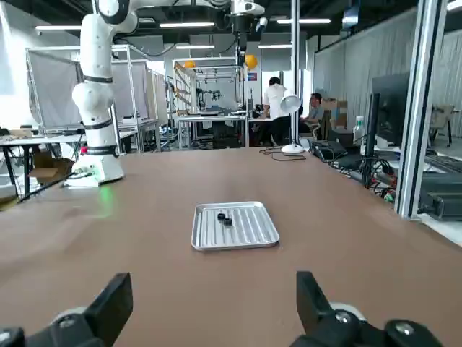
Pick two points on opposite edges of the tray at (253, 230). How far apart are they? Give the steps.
Physical size ≈ 20.0 cm
Opposite edges: (192, 228), (272, 223)
Size in pixels = sqrt((272 - 192)^2 + (228 - 223)^2) = 80 px
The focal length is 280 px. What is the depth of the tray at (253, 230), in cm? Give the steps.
Depth = focal length * physical size / size in pixels = 280 * 20.0 / 80 = 70.0 cm
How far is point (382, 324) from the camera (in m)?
0.391
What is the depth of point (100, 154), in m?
1.118
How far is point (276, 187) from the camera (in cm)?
101.3
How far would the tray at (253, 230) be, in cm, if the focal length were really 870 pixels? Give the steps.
Depth = focal length * physical size / size in pixels = 870 * 20.0 / 80 = 217.5 cm
